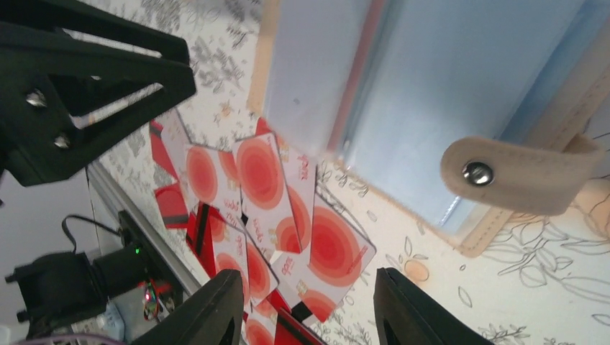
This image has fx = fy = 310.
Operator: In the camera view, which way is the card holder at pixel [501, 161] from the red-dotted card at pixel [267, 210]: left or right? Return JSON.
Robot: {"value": "right"}
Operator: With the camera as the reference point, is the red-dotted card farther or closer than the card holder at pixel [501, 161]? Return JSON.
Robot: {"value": "farther"}
